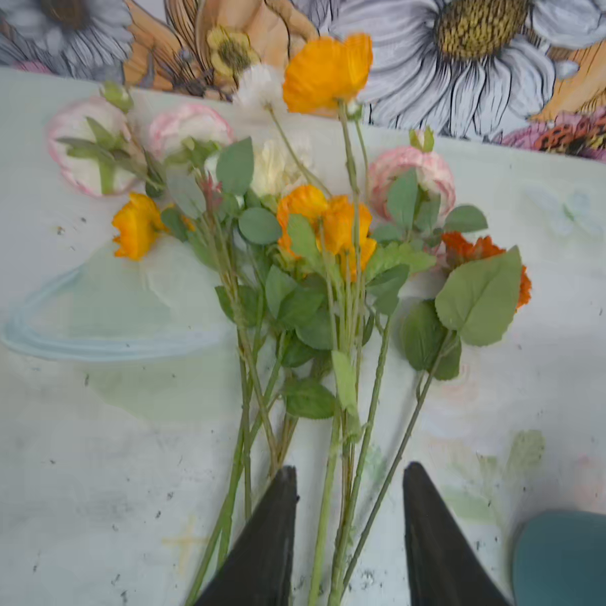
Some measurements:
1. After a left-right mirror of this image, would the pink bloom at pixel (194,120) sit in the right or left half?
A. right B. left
A.
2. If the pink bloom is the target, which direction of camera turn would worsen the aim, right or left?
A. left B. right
B.
